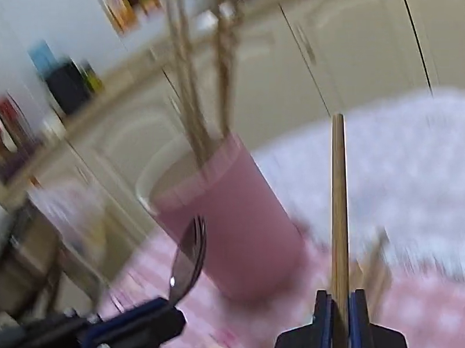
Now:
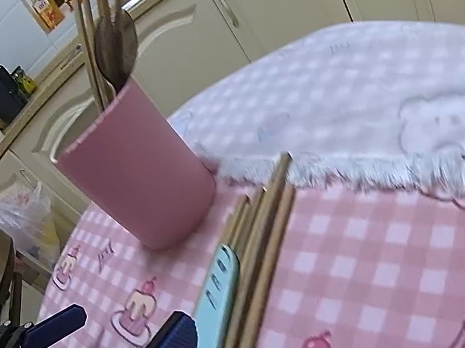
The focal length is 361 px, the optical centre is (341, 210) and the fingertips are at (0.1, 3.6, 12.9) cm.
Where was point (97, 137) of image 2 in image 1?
[203, 200]
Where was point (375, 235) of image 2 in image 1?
out of view
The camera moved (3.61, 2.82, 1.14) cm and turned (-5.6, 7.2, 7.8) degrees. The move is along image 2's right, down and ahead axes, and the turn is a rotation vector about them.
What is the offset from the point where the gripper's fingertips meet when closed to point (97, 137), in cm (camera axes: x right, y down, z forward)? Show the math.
In image 1: (203, 200)
Lens distortion: too large to triangulate
Depth by eye: about 17.3 cm
Right of the camera: about -14.3 cm
Down from the camera: about -4.3 cm
Offset = (right, down, depth) - fingertips = (-14.3, -4.3, 17.3) - (0.1, 3.6, 12.9) = (-14.4, -7.9, 4.4) cm
Is that point where the fingertips would close? no
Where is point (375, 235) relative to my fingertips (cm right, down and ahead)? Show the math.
In image 1: out of view, so can't triangulate
Depth by eye: about 19.4 cm
Right of the camera = (x - centre x) * depth / focal length = (375 - 341) * 19.4 / 361 = 1.8 cm
Down from the camera = (y - centre y) * depth / focal length = (235 - 210) * 19.4 / 361 = 1.3 cm
Offset = (right, down, depth) - fingertips = (1.8, 1.3, 19.4) - (0.1, 3.6, 12.9) = (1.7, -2.3, 6.5) cm
Is that point where the fingertips would close? no
